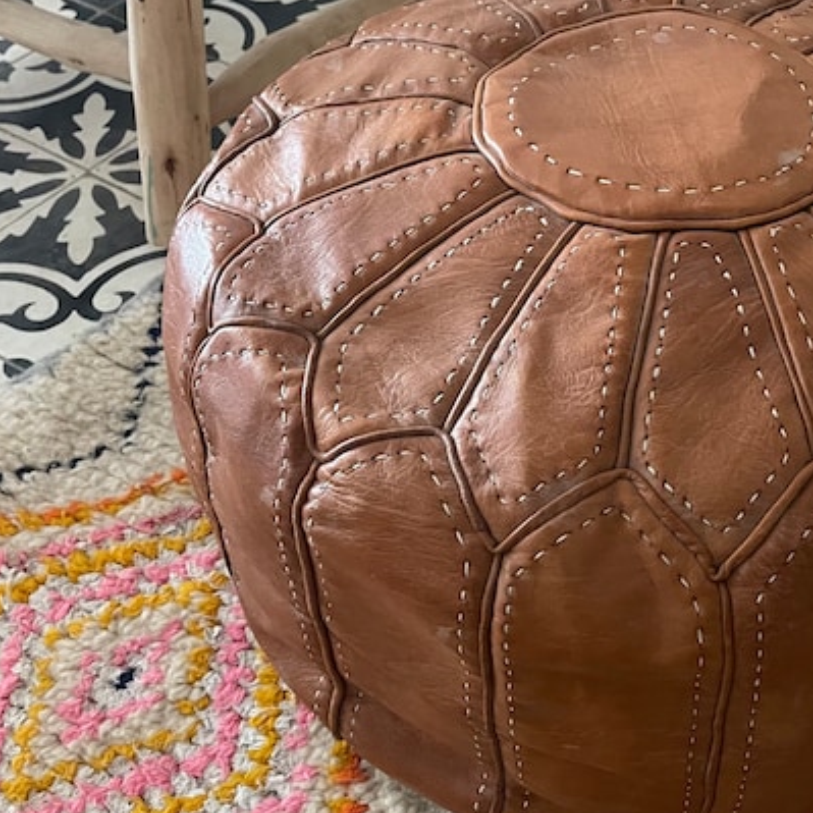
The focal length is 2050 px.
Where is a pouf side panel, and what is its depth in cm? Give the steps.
Location: (261, 494)
Edge pixels: (237, 327), (327, 722)
Size in pixels = √((327 − 237)² + (722 − 327)²) = 405 px
Physical size ≈ 21.0 cm
Distance = focal length × physical size ÷ size in pixels = 2050 × 21.0 ÷ 405 = 106.3 cm
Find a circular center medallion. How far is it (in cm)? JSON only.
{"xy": [663, 123], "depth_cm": 110.2}
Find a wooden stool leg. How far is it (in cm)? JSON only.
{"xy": [161, 13], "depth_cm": 150.1}
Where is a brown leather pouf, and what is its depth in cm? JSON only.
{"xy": [646, 398], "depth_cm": 101.0}
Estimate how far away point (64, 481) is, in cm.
140.6
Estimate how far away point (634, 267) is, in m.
1.045
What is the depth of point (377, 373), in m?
1.034
